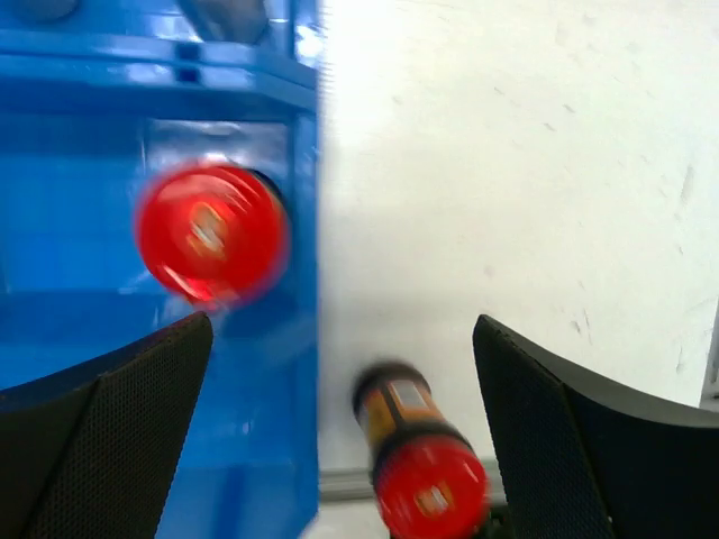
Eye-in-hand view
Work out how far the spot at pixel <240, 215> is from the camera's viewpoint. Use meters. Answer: Roughly 0.200 meters.
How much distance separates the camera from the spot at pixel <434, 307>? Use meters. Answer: Maybe 0.372 meters.
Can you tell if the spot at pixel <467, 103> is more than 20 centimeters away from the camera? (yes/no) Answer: yes
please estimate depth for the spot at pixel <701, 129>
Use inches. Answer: It's 14.7 inches away.
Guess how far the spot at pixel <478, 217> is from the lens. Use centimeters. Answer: About 36.2 centimeters from the camera.
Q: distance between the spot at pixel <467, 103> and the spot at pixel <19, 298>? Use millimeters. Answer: Close to 361 millimeters.
